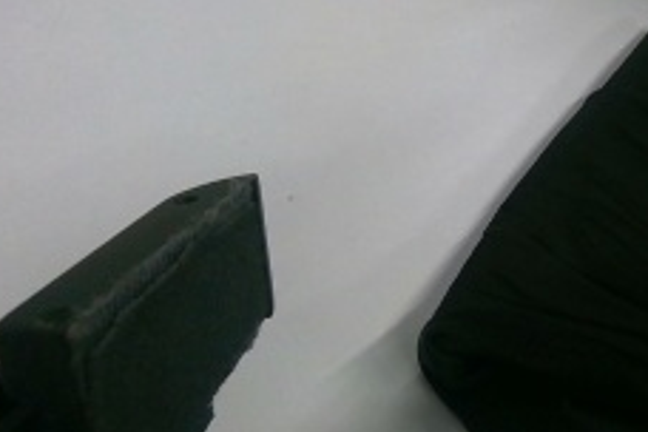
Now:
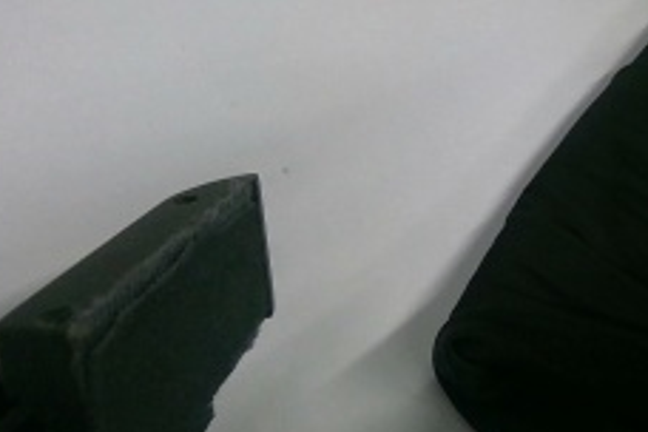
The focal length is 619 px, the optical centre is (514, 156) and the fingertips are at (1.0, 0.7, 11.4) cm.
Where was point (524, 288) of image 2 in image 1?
[495, 291]
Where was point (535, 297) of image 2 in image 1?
[507, 299]
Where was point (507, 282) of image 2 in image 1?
[481, 287]
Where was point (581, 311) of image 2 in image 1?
[546, 310]
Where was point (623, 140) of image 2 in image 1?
[590, 159]
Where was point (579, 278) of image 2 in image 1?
[546, 282]
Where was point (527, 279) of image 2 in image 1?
[498, 284]
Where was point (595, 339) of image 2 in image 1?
[558, 334]
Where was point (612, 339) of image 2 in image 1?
[573, 334]
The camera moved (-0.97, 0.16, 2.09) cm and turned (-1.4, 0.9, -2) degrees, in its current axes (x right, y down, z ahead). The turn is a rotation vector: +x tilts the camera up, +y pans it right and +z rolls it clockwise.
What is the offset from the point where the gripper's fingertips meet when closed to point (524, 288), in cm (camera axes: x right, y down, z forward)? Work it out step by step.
Match in image 1: (495, 291)
Lens distortion: small
Corrected for the turn = (495, 291) rotated by (1.4, -0.9, 2) degrees = (481, 274)
Shift in x = 481 - 524 = -43 px
Pixels from centre = 481 - 514 = -33 px
Depth = (focal length · move right - pixels from centre · move ahead) / shift = (619 · (-0.97) - (-33) · 2.09) / (-43) = (-600.43 - (-68.97)) / (-43) = -531.46 / (-43) = 12.4 cm
Right of the camera = (x - centre x) · depth / focal length = (524 - 514) · 12.4 / 619 = 0.2 cm
Down from the camera = (y - centre y) · depth / focal length = (288 - 156) · 12.4 / 619 = 2.6 cm
From the fingertips = (right, down, depth) - fingertips = (0.2, 2.6, 12.4) - (1.0, 0.7, 11.4) = (-0.8, 1.9, 1.0) cm
Would closing now pinch that exact spot? no
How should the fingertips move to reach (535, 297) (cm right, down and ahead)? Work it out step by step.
Match in image 1: (507, 299)
Lens distortion: small
Corrected for the turn = (507, 299) rotated by (1.4, -0.9, 2) degrees = (493, 283)
Shift in x = 493 - 535 = -42 px
Pixels from centre = 493 - 514 = -21 px
Depth = (focal length · move right - pixels from centre · move ahead) / shift = (619 · (-0.97) - (-21) · 2.09) / (-42) = (-600.43 - (-43.89)) / (-42) = -556.54 / (-42) = 13.3 cm
Right of the camera = (x - centre x) · depth / focal length = (535 - 514) · 13.3 / 619 = 0.5 cm
Down from the camera = (y - centre y) · depth / focal length = (297 - 156) · 13.3 / 619 = 3.0 cm
From the fingertips = (right, down, depth) - fingertips = (0.5, 3.0, 13.3) - (1.0, 0.7, 11.4) = (-0.5, 2.3, 1.9) cm
Would closing now pinch that exact spot? no
